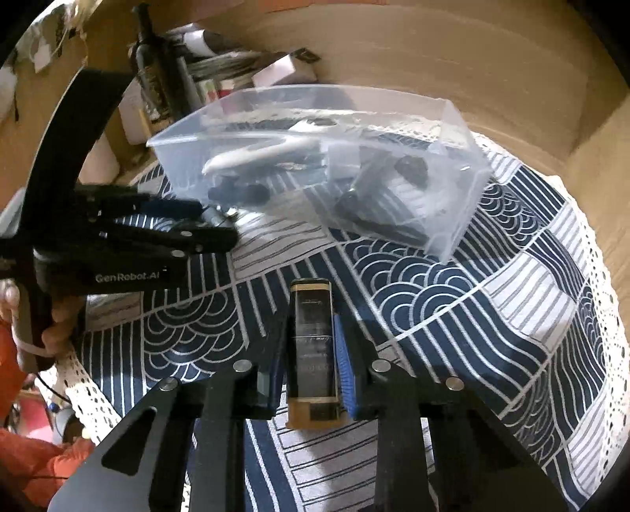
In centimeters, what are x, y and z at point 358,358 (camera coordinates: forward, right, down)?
(8.4, 1.8, 3.6)

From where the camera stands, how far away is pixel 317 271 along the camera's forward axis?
0.15 m

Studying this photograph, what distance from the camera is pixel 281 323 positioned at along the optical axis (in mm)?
108

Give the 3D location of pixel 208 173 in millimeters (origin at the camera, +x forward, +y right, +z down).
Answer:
(167, -77, -68)

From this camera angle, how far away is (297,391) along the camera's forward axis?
97 mm

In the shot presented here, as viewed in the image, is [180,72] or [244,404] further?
[180,72]

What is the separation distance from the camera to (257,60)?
10.48 inches

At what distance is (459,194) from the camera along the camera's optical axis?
0.11m

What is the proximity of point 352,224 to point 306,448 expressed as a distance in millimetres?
137

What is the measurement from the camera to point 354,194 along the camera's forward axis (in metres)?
0.14

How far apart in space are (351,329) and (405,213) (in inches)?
3.07

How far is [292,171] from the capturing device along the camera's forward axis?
14.3 cm

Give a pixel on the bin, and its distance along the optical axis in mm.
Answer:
(453, 221), 123 mm

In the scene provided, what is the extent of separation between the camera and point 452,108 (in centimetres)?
15.6

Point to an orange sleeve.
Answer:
[36, 465]

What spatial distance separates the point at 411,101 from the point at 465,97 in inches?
5.34

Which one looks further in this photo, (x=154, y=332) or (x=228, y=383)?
(x=154, y=332)

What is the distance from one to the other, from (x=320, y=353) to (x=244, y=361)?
4.0cm

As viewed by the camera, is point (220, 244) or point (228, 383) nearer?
point (228, 383)
